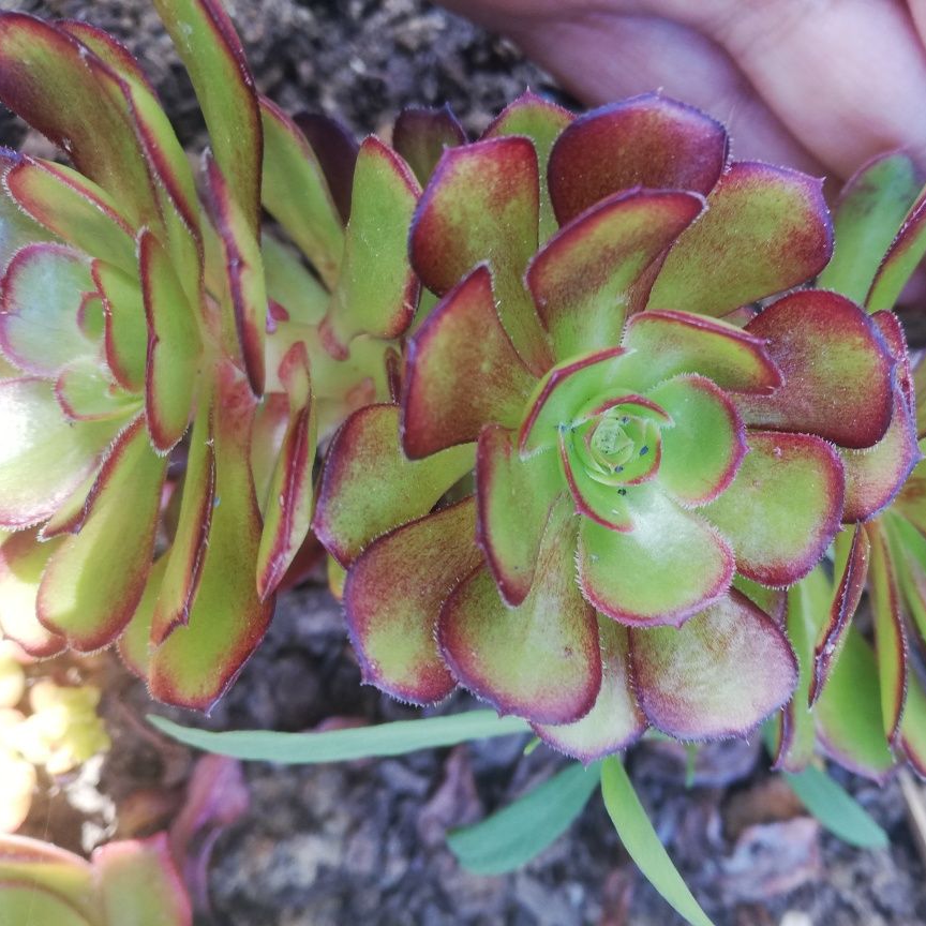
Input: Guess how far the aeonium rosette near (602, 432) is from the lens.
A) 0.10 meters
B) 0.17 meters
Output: B
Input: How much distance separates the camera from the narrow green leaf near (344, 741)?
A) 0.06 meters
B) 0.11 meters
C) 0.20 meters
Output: C
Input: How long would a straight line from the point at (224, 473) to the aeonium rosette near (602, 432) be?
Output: 0.05 meters
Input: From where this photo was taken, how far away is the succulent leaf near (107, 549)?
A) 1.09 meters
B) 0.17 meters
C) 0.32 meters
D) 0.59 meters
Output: B
